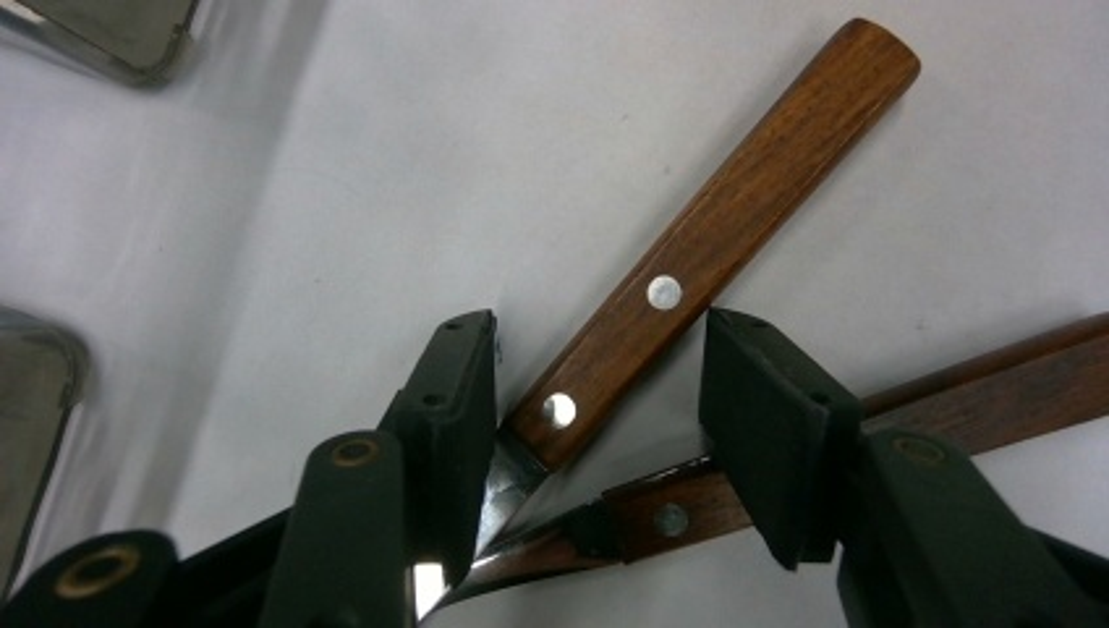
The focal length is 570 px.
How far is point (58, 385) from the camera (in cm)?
10.8
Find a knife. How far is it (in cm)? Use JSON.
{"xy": [1021, 391], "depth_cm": 9.5}
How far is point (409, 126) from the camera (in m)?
0.113
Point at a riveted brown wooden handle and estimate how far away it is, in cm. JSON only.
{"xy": [864, 69], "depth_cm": 9.8}
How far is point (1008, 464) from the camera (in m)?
0.105
